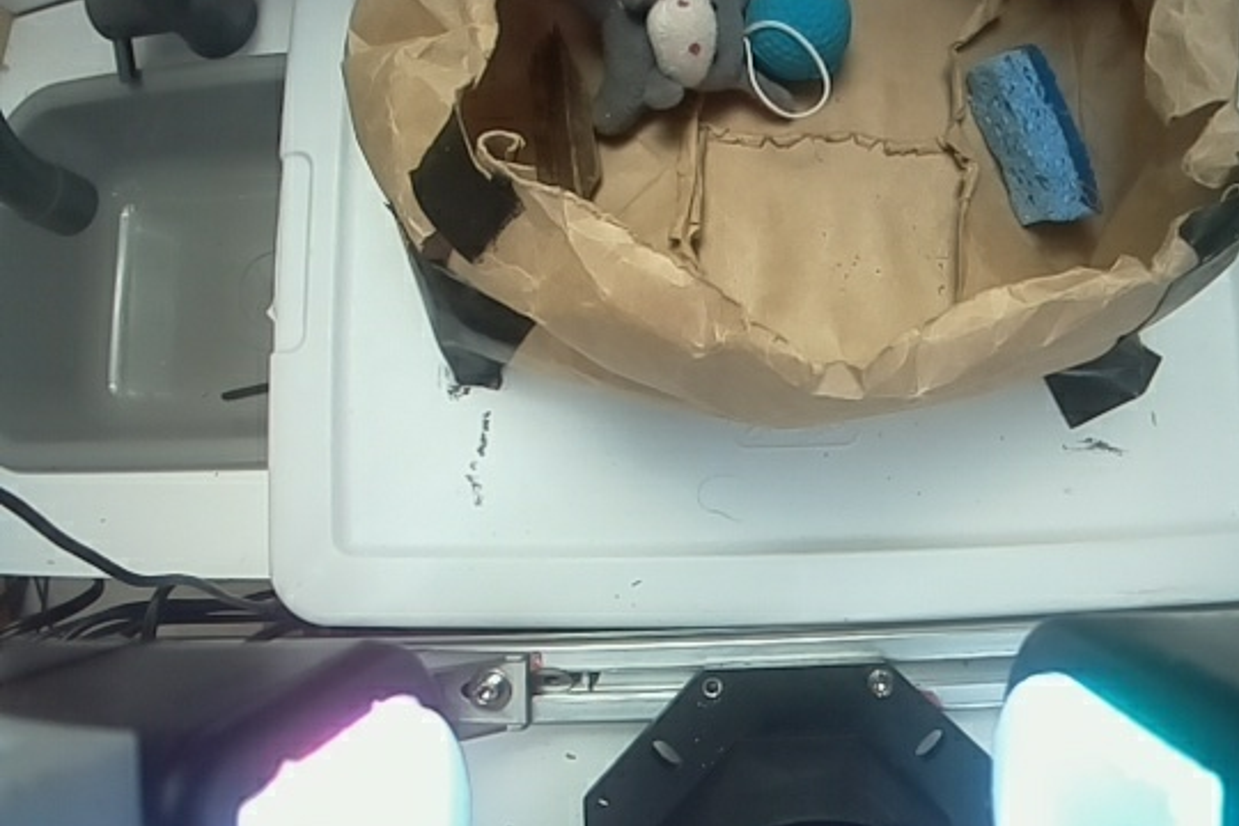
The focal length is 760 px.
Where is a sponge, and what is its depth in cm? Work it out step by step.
Pixel: (1031, 136)
Opposite edges: (997, 56), (1067, 221)
Span in the image = sqrt((1067 - 997)^2 + (221 - 56)^2) = 179 px
Actual span ≈ 6.7 cm
Distance from the camera = focal length * actual span / span in the image = 760 * 6.7 / 179 = 28.4 cm
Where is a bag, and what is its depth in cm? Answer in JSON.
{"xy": [687, 329], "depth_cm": 16.8}
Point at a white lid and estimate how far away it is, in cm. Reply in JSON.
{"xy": [804, 505], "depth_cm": 28.9}
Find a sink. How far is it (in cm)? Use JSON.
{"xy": [136, 274], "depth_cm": 35.0}
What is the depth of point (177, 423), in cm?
33.9
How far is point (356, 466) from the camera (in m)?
0.297
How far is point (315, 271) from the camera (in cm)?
30.4
